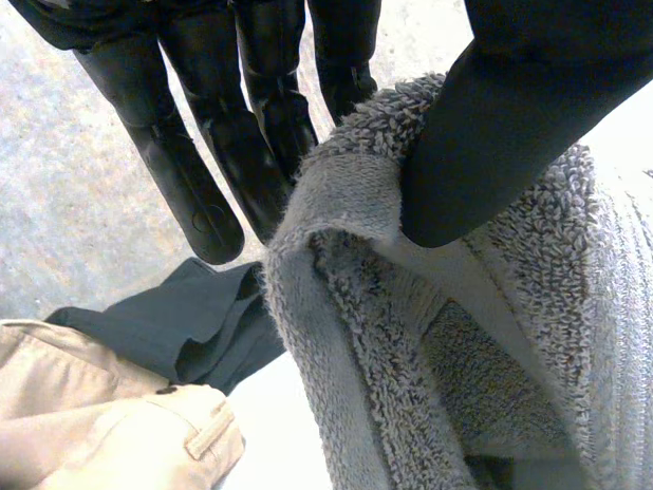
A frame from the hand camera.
estimated depth of point (112, 264) = 62.9 centimeters.
range to point (271, 354) = 47.8 centimeters.
depth to point (160, 475) = 28.3 centimeters.
